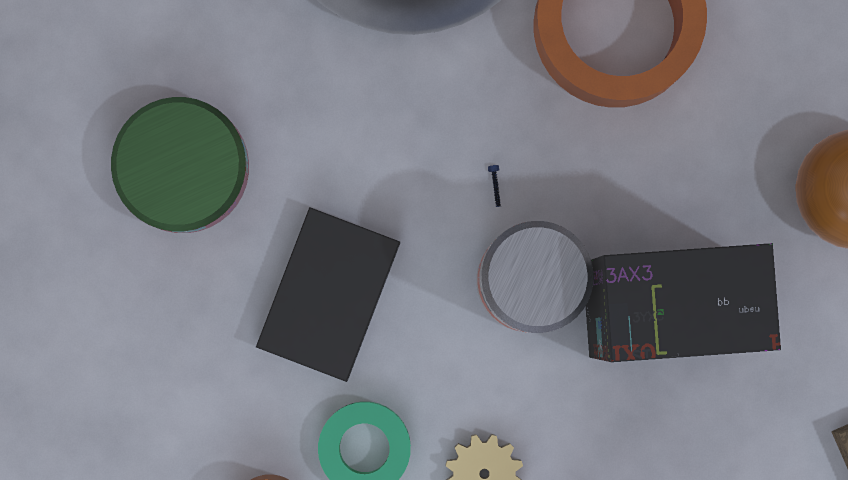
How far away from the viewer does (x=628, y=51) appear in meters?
1.378

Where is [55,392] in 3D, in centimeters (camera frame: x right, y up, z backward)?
(-23.6, -9.8, -136.9)

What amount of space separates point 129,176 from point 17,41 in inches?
4.86

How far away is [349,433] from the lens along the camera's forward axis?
4.490 ft

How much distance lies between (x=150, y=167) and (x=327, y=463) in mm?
217

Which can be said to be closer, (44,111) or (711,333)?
(711,333)

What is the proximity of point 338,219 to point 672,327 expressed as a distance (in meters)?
0.247

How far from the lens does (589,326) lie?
4.429ft

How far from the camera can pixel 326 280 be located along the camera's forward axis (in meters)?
1.348

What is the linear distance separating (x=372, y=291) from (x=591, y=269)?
0.532 ft

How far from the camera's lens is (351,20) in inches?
53.40

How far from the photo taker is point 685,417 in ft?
4.492

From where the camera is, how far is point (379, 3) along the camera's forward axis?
1365mm

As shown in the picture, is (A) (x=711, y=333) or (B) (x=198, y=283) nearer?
(A) (x=711, y=333)

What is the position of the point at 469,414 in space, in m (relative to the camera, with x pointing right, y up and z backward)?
(0.029, -0.112, -1.369)

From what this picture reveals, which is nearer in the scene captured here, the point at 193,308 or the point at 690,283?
the point at 690,283

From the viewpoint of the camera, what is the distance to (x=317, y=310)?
1.348 m
